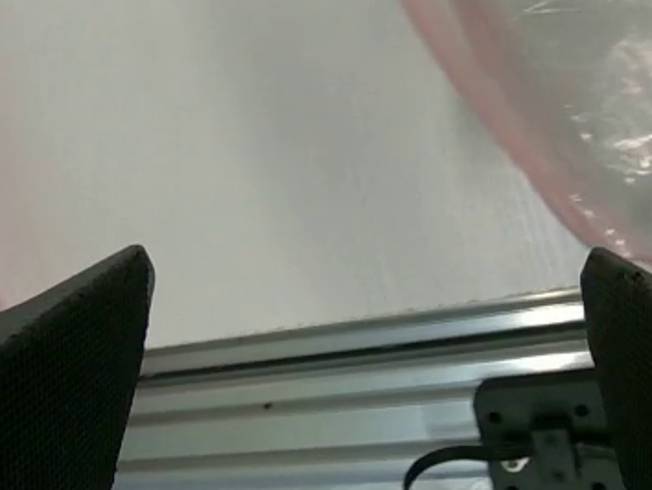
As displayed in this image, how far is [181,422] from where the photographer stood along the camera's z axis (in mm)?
428

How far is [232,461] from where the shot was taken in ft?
1.39

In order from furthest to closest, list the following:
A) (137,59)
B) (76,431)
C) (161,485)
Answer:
(161,485) > (137,59) > (76,431)

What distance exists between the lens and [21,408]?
9.9 cm

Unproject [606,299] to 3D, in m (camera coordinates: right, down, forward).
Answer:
(0.054, 0.010, 0.136)

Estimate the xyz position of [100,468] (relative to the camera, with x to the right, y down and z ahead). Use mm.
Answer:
(-40, 39, 127)

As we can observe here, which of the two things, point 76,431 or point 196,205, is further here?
point 196,205

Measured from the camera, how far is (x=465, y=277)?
346 millimetres

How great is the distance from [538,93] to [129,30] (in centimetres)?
21.0

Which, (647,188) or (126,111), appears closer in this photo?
(647,188)

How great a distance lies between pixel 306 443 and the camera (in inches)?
15.83

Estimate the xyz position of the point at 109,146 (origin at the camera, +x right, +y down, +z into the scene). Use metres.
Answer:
(-0.120, -0.056, 0.390)

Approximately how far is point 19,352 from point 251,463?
0.34 metres

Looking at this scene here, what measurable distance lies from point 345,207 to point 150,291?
20.9 centimetres

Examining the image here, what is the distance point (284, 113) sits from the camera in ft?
1.15

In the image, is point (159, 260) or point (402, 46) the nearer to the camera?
point (402, 46)

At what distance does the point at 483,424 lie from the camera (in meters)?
0.34

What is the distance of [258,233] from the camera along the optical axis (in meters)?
0.38

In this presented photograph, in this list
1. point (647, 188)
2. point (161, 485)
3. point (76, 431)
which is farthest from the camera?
point (161, 485)

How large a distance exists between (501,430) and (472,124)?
14.5cm

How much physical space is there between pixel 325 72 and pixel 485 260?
0.12 m

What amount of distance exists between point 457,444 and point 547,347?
0.242 ft

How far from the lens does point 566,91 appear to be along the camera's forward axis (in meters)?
0.31
